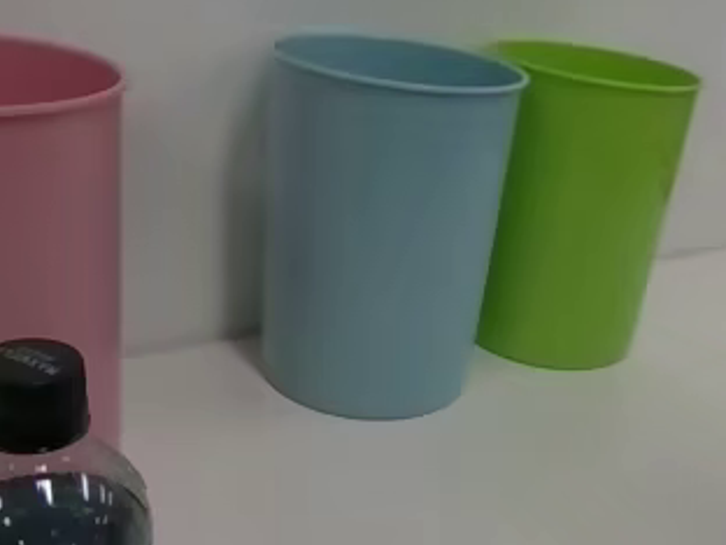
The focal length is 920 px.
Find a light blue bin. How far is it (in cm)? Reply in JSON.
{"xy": [380, 189], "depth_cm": 53.1}
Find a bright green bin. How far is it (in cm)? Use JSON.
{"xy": [594, 159], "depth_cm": 62.4}
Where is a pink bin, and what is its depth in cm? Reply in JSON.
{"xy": [8, 178], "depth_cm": 36.6}
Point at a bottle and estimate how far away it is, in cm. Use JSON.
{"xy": [36, 490], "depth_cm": 26.4}
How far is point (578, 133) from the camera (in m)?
0.616
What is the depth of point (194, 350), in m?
0.653
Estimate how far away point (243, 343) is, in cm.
67.2
